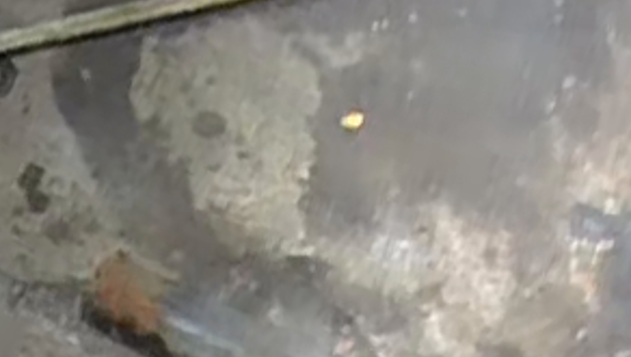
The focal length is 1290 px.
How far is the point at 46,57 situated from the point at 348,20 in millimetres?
223

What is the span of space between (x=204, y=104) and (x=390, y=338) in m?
0.217

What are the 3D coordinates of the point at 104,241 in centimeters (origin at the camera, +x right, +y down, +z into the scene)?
(-14.0, 4.2, 85.5)

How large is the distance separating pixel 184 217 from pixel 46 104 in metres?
0.139

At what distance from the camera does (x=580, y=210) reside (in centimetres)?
88.2

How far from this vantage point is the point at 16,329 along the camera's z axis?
0.818 m

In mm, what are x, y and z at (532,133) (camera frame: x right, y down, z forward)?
(148, -31, 915)

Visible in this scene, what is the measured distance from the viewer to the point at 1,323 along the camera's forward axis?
2.692 feet

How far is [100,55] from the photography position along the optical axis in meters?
0.927

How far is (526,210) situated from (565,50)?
131 millimetres

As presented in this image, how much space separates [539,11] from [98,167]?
0.336m

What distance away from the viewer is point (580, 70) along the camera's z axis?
935 mm

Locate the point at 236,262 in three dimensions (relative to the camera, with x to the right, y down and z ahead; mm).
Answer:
(-52, 55, 850)

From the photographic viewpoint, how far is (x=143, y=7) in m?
0.947

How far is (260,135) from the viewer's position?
90.6 cm

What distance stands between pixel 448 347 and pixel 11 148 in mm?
326

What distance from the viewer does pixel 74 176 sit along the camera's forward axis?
34.77 inches

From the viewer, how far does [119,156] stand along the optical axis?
35.52 inches
